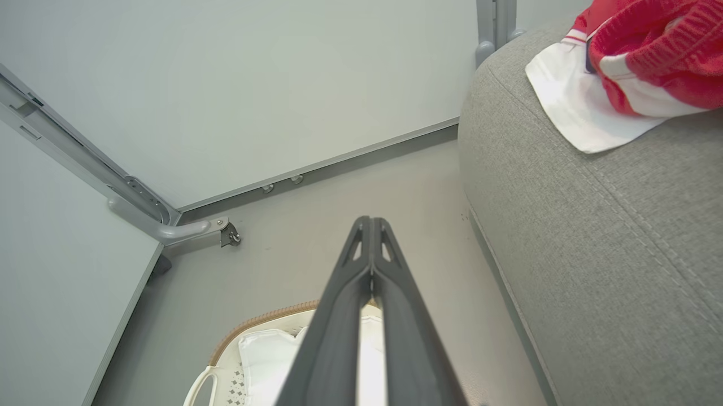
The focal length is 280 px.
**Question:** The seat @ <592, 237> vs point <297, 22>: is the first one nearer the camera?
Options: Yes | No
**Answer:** Yes

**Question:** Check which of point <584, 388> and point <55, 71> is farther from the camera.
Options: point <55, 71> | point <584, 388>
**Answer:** point <55, 71>

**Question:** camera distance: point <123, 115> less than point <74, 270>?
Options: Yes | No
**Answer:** No

